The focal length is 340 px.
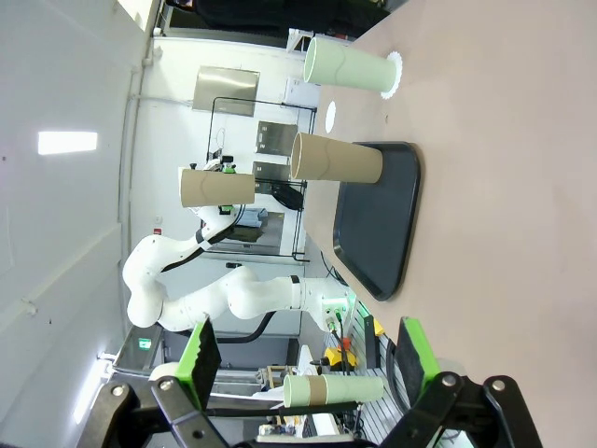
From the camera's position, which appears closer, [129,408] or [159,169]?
[129,408]

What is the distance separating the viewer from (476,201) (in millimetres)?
352

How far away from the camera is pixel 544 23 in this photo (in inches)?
8.88

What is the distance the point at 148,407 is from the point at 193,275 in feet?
14.829

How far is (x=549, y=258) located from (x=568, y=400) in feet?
0.418

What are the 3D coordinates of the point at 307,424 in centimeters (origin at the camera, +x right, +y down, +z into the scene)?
(1.5, 71.9, 113.2)

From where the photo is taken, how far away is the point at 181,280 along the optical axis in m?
4.341

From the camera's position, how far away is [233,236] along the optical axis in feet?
13.534

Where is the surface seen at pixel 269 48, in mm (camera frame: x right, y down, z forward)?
(-444, -2398, 3950)

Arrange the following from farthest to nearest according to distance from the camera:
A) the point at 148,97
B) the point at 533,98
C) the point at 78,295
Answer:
the point at 148,97, the point at 78,295, the point at 533,98

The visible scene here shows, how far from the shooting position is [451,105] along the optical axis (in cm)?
39.7

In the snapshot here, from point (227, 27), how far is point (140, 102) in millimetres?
2130

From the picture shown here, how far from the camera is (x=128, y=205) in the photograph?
3983 millimetres

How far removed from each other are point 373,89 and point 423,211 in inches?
10.56

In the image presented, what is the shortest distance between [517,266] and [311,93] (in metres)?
4.162

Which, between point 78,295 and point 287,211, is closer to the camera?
point 78,295

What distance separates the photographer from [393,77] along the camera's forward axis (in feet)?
1.838

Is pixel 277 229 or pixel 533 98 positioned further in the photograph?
pixel 277 229

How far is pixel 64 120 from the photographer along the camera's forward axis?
224.1 centimetres

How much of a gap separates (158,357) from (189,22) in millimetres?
4798

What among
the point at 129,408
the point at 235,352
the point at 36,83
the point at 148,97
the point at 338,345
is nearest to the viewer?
the point at 129,408

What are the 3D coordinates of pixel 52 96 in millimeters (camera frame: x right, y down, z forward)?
(-1955, -1060, 1973)

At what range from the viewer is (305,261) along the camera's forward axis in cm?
451.6
